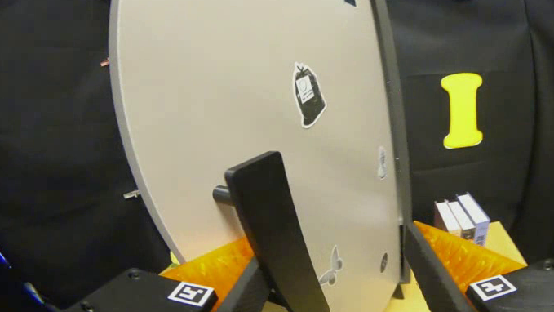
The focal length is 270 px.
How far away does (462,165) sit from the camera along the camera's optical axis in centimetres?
80.4

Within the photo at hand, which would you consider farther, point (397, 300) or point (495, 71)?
point (495, 71)

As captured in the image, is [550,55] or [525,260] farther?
[525,260]

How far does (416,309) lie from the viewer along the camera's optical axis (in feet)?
1.52

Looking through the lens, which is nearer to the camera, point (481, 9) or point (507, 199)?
point (481, 9)

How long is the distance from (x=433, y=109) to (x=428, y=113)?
2.2 centimetres

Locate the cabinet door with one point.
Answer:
(237, 82)

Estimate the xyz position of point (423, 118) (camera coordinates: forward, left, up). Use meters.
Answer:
(0.793, -0.490, 0.134)

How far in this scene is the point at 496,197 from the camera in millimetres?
798

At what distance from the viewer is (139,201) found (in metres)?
1.06

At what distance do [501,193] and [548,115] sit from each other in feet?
1.35

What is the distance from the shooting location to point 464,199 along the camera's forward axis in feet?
1.70

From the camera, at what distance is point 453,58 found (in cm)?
68.4

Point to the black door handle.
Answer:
(276, 237)

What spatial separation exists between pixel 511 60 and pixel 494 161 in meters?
0.45

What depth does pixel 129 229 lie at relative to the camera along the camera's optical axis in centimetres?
101.5

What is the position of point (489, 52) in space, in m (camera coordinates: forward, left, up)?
(0.628, -0.711, 0.387)

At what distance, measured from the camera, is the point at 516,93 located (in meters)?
0.64

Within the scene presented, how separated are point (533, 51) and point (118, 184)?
1.75m
